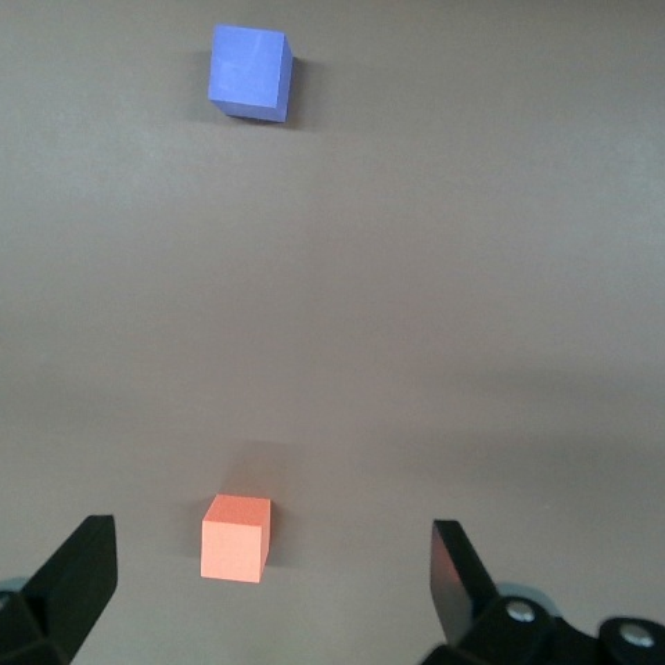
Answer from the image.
* **the orange block at <237, 520> grasp width:** 65 mm.
* **closest to lens, the orange block at <237, 520> or the blue block at <250, 76>:** The blue block.
